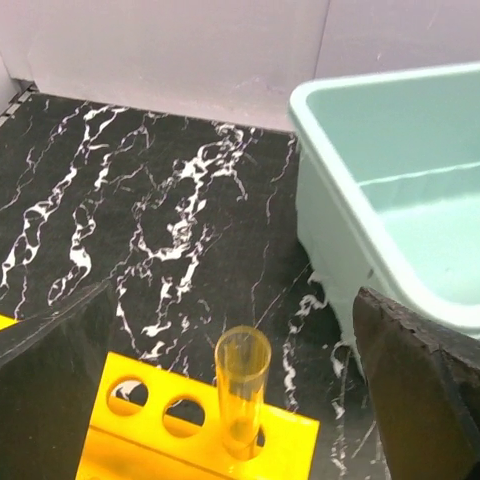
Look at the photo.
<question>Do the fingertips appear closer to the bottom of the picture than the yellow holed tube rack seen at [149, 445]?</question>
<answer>no</answer>
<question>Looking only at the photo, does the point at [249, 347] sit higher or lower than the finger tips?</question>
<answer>lower</answer>
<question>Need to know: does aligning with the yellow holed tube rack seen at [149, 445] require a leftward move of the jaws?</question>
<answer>yes</answer>
